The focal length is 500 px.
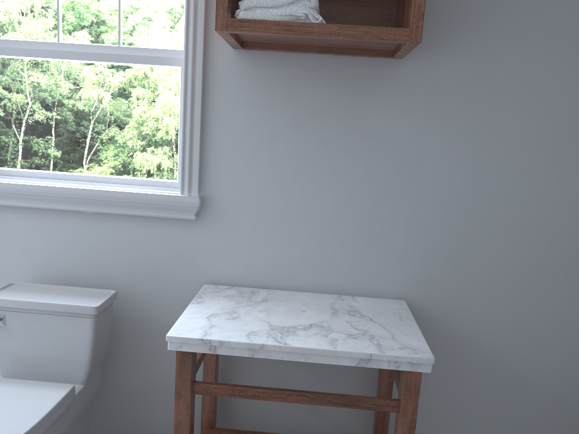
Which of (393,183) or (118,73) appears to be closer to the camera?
(393,183)

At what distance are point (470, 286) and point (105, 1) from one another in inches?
559

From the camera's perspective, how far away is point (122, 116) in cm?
1358

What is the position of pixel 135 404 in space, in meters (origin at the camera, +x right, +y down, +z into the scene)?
(-0.68, 0.82, 2.20)

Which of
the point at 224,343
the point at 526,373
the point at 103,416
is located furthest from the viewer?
the point at 103,416

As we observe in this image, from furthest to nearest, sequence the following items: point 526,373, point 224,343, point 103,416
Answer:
point 103,416, point 526,373, point 224,343

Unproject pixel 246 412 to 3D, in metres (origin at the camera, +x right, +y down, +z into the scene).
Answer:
(-0.19, 0.85, 2.18)

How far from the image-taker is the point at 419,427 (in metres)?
2.15

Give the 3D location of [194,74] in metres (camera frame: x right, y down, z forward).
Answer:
(-0.37, -0.55, 1.94)

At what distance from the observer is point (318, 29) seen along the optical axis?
156 centimetres

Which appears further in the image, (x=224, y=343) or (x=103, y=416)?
(x=103, y=416)

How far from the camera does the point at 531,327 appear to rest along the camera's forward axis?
2047 mm

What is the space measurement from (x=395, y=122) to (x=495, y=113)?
0.38 metres

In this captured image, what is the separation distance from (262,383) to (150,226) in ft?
2.69

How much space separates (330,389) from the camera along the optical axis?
214 cm

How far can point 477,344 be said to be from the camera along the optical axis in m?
2.07

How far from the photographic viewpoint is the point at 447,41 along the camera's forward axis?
1883 millimetres

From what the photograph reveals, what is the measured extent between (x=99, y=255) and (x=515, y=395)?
1.84 metres

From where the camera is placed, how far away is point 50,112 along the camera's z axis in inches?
516

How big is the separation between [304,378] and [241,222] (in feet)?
2.38

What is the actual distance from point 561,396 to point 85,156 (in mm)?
13274

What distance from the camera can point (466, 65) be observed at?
1.89m

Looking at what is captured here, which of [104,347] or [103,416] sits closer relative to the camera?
[104,347]
